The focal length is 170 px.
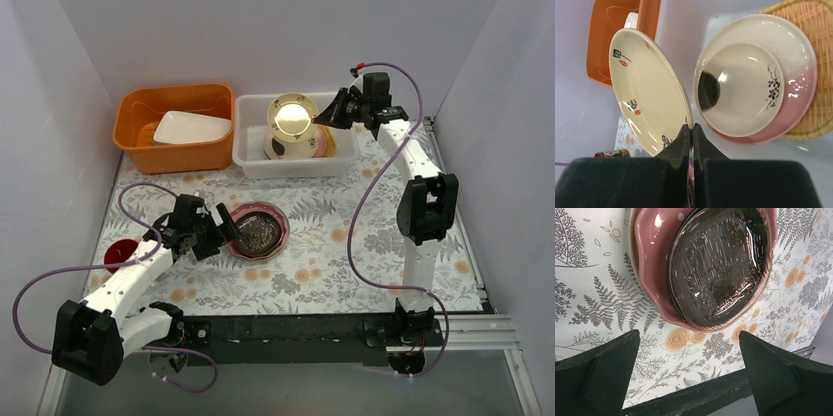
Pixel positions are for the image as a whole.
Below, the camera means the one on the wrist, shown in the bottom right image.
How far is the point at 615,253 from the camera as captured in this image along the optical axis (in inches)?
6.47

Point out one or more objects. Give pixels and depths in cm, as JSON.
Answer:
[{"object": "pink dotted plate", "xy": [653, 260], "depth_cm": 16.2}, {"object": "black plate", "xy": [720, 269], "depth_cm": 19.8}]

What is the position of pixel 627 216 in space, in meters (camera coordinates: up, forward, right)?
(0.091, 0.157, -0.059)

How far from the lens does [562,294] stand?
0.155 meters

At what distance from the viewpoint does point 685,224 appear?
145mm

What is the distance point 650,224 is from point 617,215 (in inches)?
1.34

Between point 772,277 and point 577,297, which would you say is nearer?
point 577,297

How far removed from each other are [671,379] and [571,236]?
241 millimetres

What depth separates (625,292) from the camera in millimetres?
186

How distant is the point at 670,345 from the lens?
254mm

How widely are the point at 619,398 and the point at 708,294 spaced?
5.46 inches

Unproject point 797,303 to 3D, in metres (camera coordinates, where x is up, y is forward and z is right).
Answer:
(0.028, 0.442, 0.280)

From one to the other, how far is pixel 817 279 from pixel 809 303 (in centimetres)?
7.6

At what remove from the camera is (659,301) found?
176 mm

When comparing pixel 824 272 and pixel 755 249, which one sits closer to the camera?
pixel 755 249

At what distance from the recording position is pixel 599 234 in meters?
0.151

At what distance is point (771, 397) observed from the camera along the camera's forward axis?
9.0 cm

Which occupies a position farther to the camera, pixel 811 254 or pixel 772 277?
pixel 811 254
